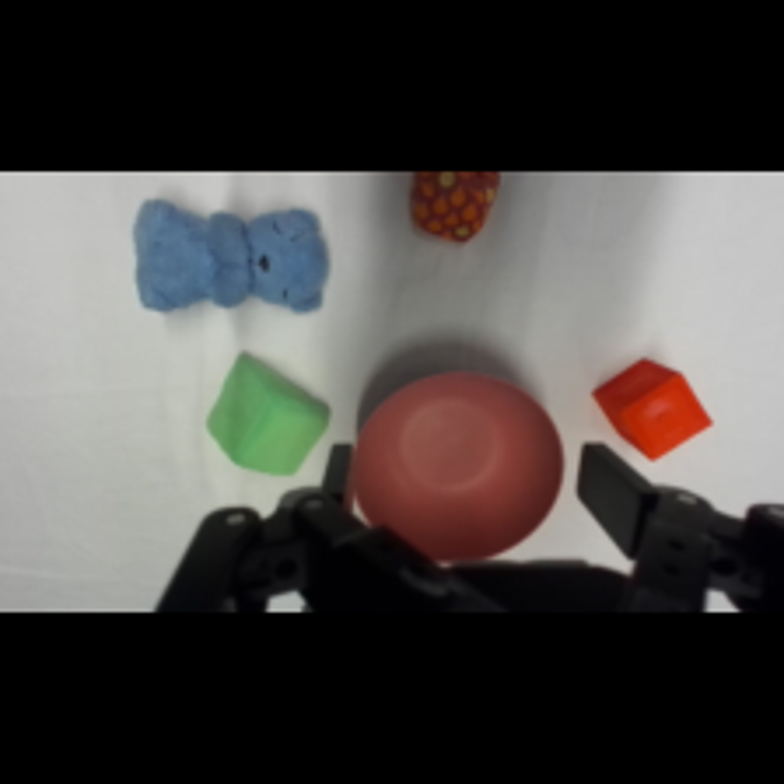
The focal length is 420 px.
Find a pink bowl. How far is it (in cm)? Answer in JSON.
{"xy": [456, 463], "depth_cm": 40.9}
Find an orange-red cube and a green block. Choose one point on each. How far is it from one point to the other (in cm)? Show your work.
Orange-red cube: pixel (652, 407), depth ≈ 34.6 cm
Green block: pixel (264, 414), depth ≈ 35.6 cm
Gap in the image plane ≈ 32.1 cm
Depth gap = 35.6 - 34.6 = 1.0 cm
Straight-line distance = √(gap in the image plane² + depth gap²) = √(32.1² + 1.0²) = 32.1 cm
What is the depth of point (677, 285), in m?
0.37
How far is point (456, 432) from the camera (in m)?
0.40
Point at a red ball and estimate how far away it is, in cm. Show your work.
Location: (456, 201)
Edges: (411, 208), (488, 208)
Size in pixels = 488 - 411 = 77 px
Real size ≈ 5.6 cm
Depth = focal length × real size / size in pixels = 420 × 5.6 / 77 = 30.5 cm
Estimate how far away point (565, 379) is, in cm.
39.2
